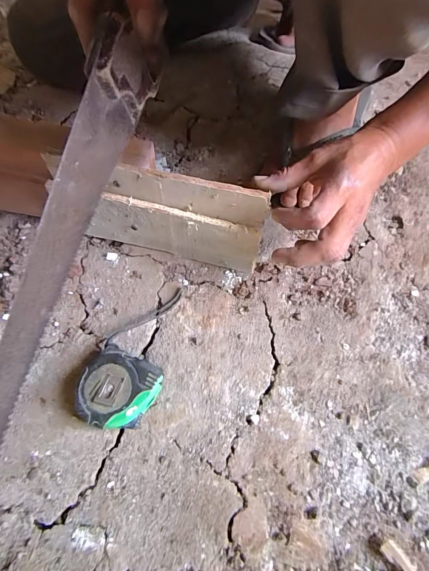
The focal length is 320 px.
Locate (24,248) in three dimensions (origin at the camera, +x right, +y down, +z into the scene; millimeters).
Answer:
(-241, -47, 411)

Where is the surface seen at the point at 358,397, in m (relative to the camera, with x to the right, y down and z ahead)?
(0.156, 0.122, 0.350)

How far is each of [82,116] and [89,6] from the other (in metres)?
0.103

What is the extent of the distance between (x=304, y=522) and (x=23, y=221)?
1.533 feet

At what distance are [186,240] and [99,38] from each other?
0.192m

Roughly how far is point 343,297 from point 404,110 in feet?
0.664

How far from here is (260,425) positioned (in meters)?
0.327

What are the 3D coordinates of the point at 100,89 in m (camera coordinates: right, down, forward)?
(-0.086, -0.149, 0.245)

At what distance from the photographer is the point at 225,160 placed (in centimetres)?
48.9

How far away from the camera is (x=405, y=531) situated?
30.1cm

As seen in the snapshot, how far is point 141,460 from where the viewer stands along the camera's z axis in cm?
30.3

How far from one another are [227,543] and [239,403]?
115 millimetres

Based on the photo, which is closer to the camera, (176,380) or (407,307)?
(176,380)

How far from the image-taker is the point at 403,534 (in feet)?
0.982

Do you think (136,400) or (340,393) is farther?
(340,393)

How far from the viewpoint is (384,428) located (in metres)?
0.338

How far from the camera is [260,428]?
325 millimetres

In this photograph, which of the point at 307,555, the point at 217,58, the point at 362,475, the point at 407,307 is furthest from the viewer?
the point at 217,58

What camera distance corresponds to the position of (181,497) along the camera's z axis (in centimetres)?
29.4

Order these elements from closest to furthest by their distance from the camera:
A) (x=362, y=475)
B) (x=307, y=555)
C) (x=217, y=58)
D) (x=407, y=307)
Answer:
(x=307, y=555) < (x=362, y=475) < (x=407, y=307) < (x=217, y=58)

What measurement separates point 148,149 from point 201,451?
1.017 ft

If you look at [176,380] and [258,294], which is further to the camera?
[258,294]

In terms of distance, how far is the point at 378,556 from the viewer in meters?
0.291
